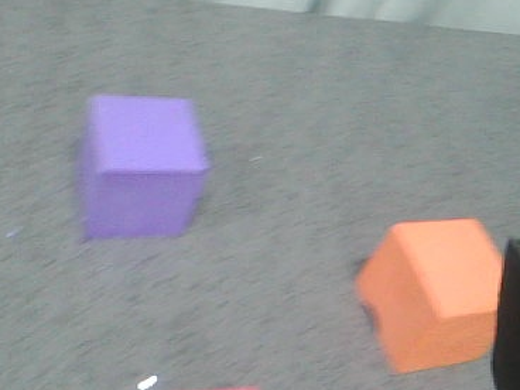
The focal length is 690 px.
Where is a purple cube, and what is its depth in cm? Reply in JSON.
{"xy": [144, 166], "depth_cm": 38.0}
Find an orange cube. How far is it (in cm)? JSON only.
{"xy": [430, 283], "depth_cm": 37.5}
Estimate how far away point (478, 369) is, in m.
0.42
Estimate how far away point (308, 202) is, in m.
0.48
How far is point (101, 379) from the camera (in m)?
0.35
